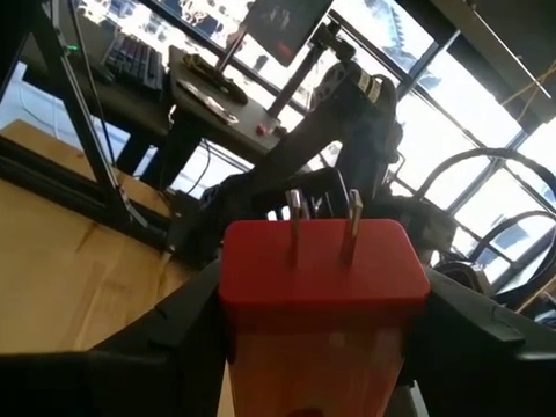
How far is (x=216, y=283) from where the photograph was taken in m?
0.087

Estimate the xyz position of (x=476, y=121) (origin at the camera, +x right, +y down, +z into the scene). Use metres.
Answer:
(1.615, -0.712, 3.022)

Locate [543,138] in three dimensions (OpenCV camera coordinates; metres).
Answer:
(2.206, -0.582, 3.064)

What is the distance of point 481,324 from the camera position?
6.6 centimetres

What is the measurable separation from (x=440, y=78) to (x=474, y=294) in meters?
3.201

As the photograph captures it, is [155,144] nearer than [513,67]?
Yes

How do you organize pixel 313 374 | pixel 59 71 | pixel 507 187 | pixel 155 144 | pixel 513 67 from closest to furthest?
pixel 313 374
pixel 59 71
pixel 155 144
pixel 513 67
pixel 507 187

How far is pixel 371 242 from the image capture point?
9.2 cm

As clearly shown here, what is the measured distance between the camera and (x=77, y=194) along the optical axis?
1.894 ft

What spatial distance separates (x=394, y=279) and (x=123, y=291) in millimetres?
487

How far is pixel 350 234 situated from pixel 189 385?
0.046 meters

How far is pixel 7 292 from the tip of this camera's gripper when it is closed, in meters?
0.424

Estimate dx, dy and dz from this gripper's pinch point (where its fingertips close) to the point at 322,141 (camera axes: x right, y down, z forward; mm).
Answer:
(43, -101, 356)

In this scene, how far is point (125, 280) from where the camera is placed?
0.518 meters

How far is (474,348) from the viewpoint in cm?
6.5

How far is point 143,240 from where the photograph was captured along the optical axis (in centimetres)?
60.7

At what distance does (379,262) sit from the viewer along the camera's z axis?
8.6 centimetres

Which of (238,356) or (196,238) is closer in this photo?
(238,356)

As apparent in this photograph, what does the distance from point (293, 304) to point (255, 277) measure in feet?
0.034

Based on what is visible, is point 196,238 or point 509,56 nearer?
point 196,238

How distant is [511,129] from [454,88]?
2.084ft

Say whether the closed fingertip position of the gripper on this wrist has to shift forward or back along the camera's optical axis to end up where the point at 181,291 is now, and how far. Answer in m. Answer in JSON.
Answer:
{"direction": "back", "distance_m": 0.027}

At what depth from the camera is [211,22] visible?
8.143 ft

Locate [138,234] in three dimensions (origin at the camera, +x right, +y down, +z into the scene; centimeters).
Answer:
(-22.2, 4.1, 60.2)

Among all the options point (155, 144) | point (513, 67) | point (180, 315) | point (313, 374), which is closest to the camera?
point (180, 315)

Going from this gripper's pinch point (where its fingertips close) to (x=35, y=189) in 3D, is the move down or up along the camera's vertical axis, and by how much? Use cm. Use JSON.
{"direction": "up", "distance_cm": 4.6}

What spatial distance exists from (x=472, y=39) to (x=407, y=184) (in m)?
1.199
